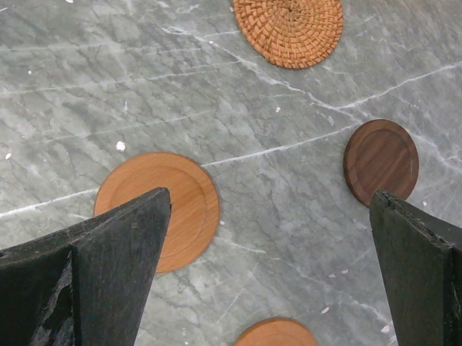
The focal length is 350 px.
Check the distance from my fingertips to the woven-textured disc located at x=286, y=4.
Around 22 centimeters, I'd say.
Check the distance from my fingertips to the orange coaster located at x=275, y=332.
Around 19 centimeters, I'd say.
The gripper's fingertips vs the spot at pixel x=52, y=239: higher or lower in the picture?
In the picture, the gripper's fingertips appear higher than the spot at pixel x=52, y=239.
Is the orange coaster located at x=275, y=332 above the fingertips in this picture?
No.
